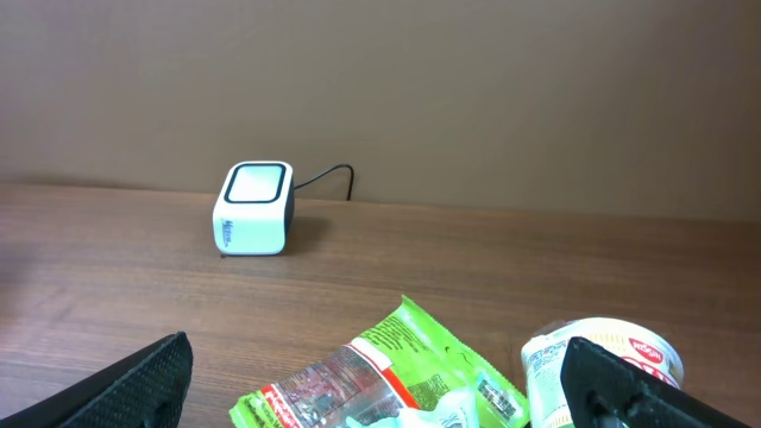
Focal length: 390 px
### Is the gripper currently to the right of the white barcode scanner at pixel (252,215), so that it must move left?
Yep.

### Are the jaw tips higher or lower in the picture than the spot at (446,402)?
Higher.

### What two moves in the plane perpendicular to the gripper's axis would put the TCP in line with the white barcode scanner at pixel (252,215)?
15.6 centimetres left and 12.9 centimetres down.

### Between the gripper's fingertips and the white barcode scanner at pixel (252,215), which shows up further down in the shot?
The gripper's fingertips.

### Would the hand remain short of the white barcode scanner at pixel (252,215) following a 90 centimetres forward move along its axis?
Nope.

